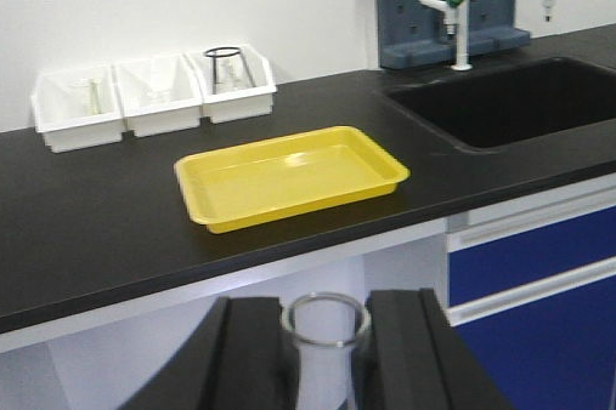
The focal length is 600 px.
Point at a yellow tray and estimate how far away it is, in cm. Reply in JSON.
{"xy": [253, 183], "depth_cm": 99.9}
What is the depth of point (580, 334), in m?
1.15
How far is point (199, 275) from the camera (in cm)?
78.9
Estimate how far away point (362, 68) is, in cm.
159.1
